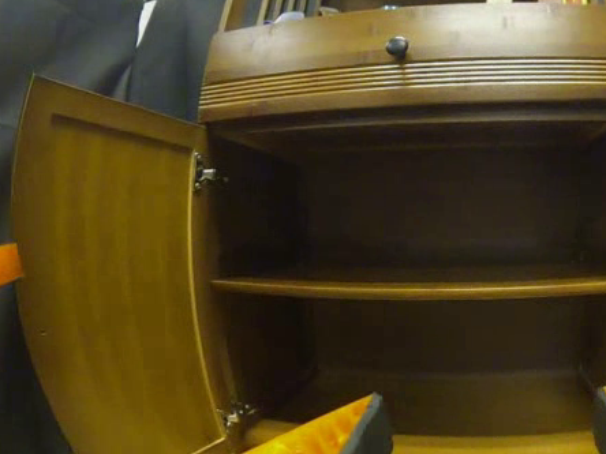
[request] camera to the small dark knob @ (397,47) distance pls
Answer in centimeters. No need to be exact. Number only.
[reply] 47
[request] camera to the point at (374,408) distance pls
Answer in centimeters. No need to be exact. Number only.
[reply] 14
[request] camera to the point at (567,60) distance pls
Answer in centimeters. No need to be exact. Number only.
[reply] 41
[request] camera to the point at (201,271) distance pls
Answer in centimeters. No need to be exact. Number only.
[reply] 61
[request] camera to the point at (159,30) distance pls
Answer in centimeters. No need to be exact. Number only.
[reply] 134
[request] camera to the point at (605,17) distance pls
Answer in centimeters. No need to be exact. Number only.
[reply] 38
